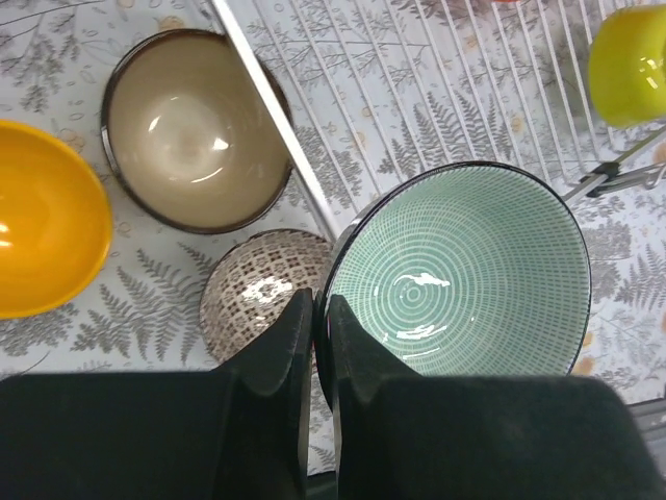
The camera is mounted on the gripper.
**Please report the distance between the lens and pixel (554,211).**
Roughly 15.5 cm.

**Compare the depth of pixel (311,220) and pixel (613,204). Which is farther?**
My answer is pixel (613,204).

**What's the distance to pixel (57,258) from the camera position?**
The camera is 25.7 cm from pixel (57,258).

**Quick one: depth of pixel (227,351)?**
It's roughly 28.7 cm from the lens.

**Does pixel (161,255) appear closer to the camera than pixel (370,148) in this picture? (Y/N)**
Y

